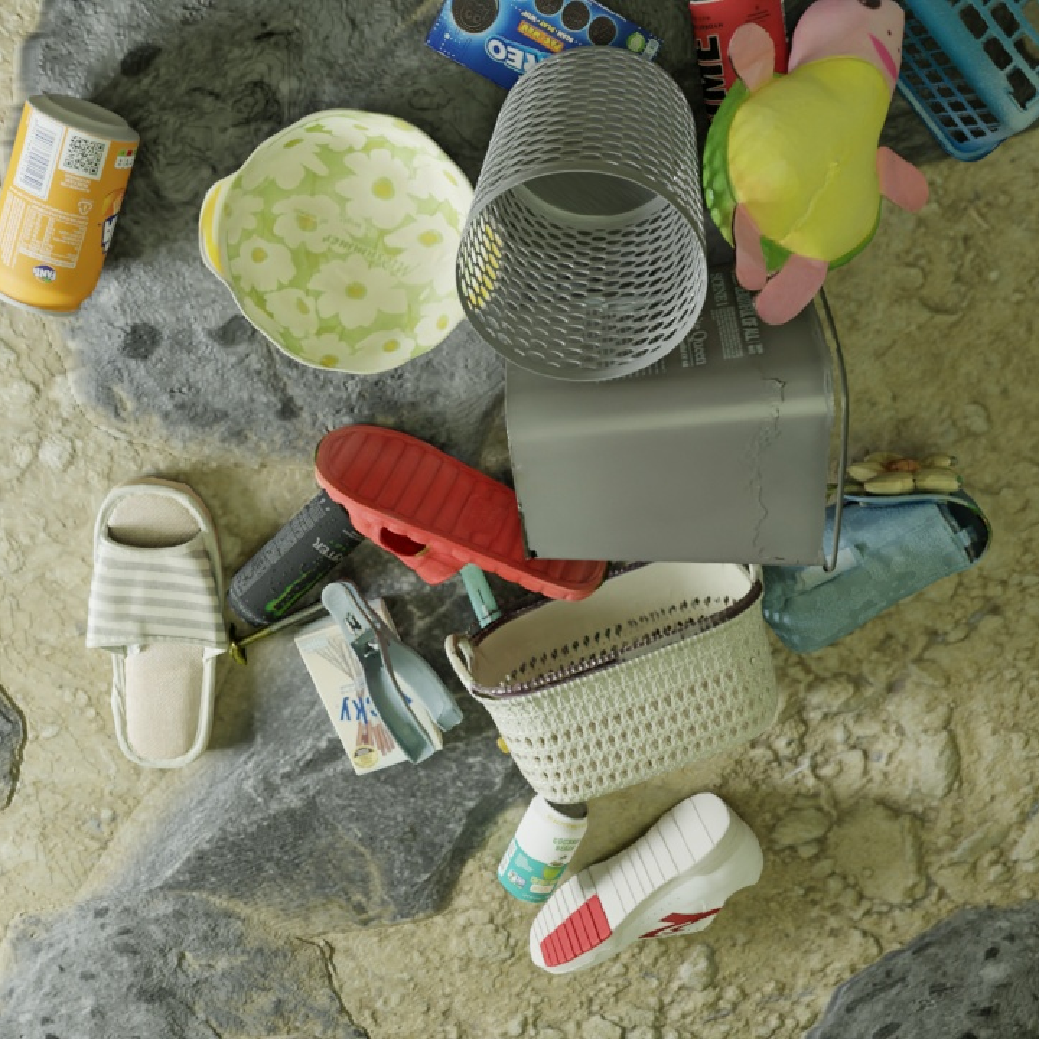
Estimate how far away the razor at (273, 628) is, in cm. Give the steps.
Edge pixels: (232, 657), (321, 602)
Actual size parallel to the image plane ≈ 8.8 cm
Apparent size = √((321 - 232)² + (657 - 602)²) = 105 px
Focal length ≈ 1320 px
Distance from the camera = focal length × actual size / apparent size = 1320 × 8.8 / 105 = 110.6 cm
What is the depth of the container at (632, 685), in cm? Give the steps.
Edge pixels: (460, 681), (760, 570)
Actual size parallel to the image plane ≈ 25.3 cm
Apparent size = √((760 - 460)² + (681 - 570)²) = 320 px
Distance from the camera = focal length × actual size / apparent size = 1320 × 25.3 / 320 = 104.4 cm
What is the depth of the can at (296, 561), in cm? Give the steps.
Edge pixels: (237, 617), (345, 510)
Actual size parallel to the image plane ≈ 12.4 cm
Apparent size = √((345 - 237)² + (617 - 510)²) = 152 px
Distance from the camera = focal length × actual size / apparent size = 1320 × 12.4 / 152 = 107.7 cm
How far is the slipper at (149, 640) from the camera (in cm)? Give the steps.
Edge pixels: (156, 477), (156, 767)
Actual size parallel to the image plane ≈ 24.2 cm
Apparent size = 767 - 477 = 290 px
Distance from the camera = focal length × actual size / apparent size = 1320 × 24.2 / 290 = 110.2 cm
